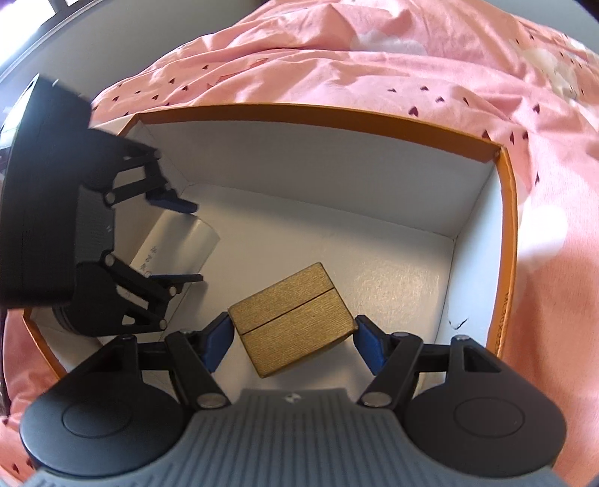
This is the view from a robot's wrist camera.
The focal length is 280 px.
true width of the small gold ribbed box at [298, 317] = 5.2 cm.
